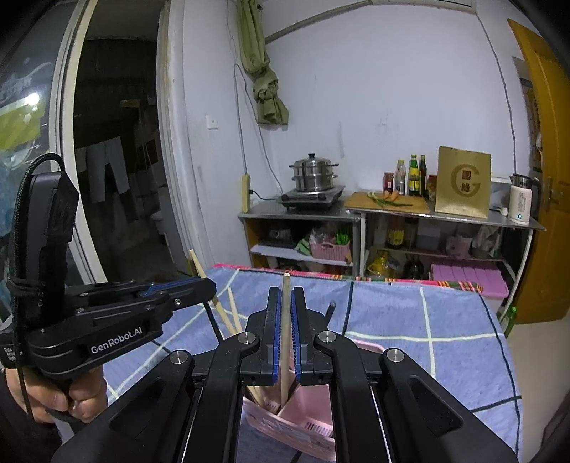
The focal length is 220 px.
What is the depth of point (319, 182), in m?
1.229
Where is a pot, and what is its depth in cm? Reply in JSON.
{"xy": [313, 174], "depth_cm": 121.2}
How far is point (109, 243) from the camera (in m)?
2.296
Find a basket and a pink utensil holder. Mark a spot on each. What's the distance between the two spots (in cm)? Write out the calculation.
Basket: pixel (329, 251), depth ~ 118.6 cm
Pink utensil holder: pixel (289, 426), depth ~ 14.7 cm
Offset in the image plane ~ 26.8 cm
Depth offset = 118.6 - 14.7 = 103.9 cm
Total distance = sqrt(offset in the image plane**2 + depth offset**2) = sqrt(26.8**2 + 103.9**2) = 107.3 cm
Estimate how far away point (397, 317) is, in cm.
36.8
